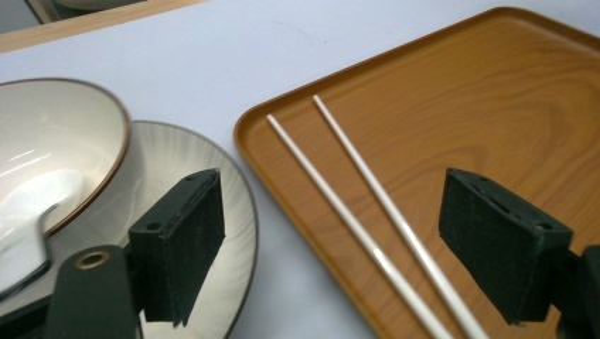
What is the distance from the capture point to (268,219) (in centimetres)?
19.2

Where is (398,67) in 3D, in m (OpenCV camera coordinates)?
(0.094, -0.099, 0.294)

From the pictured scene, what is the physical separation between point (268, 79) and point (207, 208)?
21.6cm

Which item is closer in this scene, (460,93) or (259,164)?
(259,164)

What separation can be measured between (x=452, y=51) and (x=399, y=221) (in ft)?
0.72

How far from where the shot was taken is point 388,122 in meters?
0.24

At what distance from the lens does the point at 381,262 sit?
0.567 ft

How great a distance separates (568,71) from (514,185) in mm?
176

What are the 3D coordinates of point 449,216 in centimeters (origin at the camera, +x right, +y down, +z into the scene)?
(4.7, 1.5, 9.6)

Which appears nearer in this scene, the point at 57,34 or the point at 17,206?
the point at 17,206

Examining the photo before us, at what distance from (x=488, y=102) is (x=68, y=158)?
0.31 metres

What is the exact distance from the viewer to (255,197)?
203 mm

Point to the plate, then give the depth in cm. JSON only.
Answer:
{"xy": [239, 223], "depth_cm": 17.0}

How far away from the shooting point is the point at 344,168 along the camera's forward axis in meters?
0.21

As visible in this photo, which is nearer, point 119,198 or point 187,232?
point 187,232

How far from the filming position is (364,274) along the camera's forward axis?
170 millimetres

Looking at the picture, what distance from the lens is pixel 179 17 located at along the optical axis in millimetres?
353

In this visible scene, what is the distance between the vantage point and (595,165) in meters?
0.22
